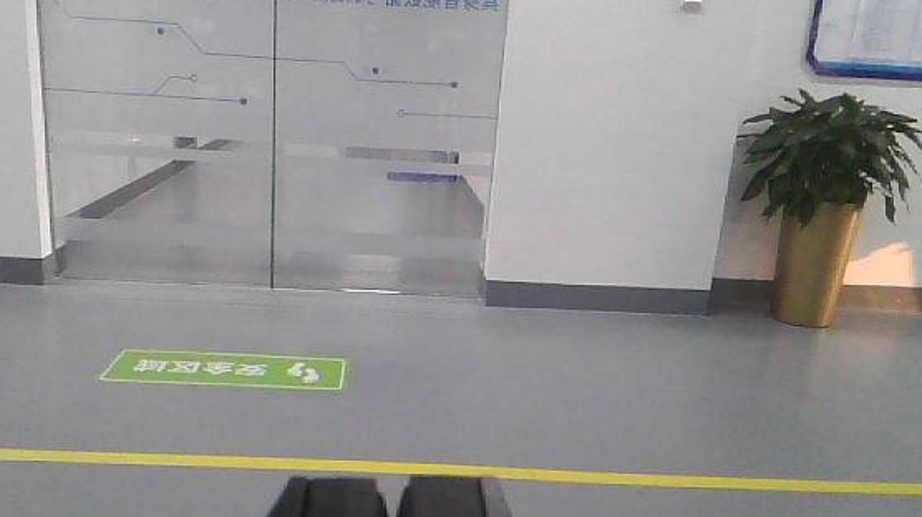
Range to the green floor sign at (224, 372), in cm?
About 259.3 centimeters
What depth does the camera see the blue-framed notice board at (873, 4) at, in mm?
About 3339 millimeters
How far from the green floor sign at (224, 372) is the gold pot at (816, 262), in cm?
About 241.8 centimeters
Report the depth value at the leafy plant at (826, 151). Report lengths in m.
About 3.107 meters
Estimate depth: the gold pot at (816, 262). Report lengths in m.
About 3.327 meters
